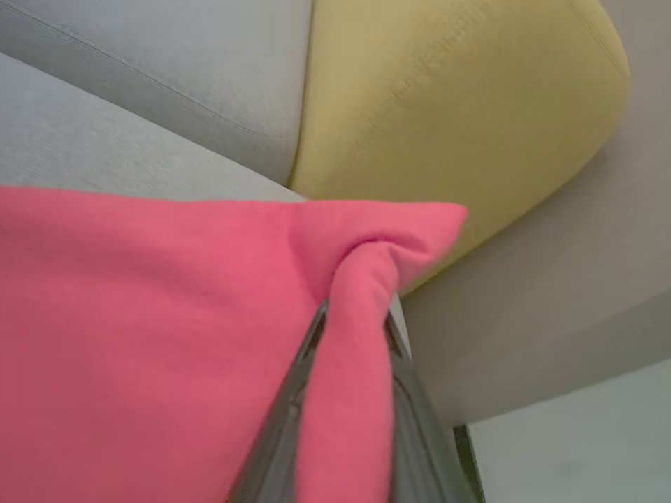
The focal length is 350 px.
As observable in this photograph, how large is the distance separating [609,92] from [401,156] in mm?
271

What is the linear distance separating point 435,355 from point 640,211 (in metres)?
0.351

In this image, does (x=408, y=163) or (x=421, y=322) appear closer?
(x=408, y=163)

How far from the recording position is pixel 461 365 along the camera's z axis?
0.532 meters

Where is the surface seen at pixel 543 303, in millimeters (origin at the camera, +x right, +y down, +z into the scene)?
(289, 72, 462)

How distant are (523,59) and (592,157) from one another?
20.8 centimetres

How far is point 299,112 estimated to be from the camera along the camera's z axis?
0.594 meters

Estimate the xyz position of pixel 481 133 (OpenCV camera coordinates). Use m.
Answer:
(0.175, -0.141, 0.416)

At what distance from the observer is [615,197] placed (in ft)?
1.424

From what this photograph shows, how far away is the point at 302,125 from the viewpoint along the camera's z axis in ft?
1.782

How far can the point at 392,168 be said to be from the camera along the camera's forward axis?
45.0 cm

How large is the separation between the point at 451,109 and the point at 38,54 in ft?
1.452

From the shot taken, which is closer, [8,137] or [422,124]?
[8,137]

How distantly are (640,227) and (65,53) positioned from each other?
2.231 feet

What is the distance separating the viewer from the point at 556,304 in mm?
448

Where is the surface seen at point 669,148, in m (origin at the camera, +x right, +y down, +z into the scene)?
(0.405, -0.126, 0.400)

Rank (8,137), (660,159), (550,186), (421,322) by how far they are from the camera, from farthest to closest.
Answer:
(421,322) > (550,186) > (660,159) > (8,137)

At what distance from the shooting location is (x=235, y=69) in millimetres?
529

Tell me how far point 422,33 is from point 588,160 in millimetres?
299

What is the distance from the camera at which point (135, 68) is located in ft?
1.352

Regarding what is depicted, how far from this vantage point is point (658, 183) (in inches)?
15.63

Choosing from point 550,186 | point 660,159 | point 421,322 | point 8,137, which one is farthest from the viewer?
point 421,322

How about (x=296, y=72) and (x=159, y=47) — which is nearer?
(x=159, y=47)
